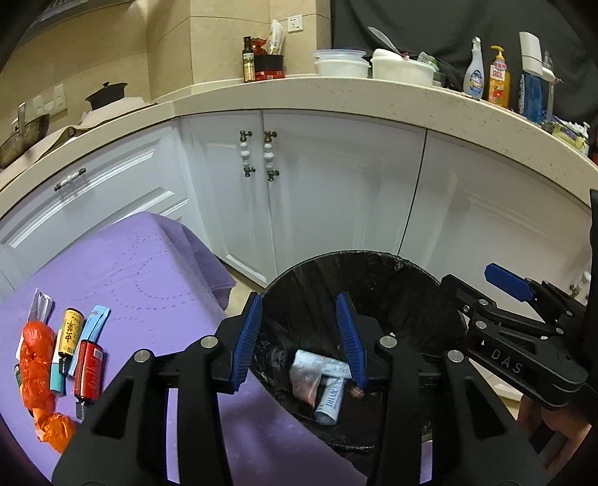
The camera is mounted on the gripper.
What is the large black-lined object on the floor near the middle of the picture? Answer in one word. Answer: Bin
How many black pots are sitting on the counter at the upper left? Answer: There is one black pot.
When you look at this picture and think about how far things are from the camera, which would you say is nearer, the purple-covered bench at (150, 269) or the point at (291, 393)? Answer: The purple-covered bench at (150, 269).
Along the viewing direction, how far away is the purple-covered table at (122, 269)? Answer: About 21.3 cm.
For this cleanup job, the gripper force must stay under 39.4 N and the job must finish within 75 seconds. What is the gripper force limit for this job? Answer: Under 39.4 N
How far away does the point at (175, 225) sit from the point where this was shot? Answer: About 38.3 cm.
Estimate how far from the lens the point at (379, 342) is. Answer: About 7.6 cm.
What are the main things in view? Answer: A purple-covered table with batteries and an orange plastic bundle, a lined trash bin, white cabinets, and a counter with bottles, containers and a black pot.
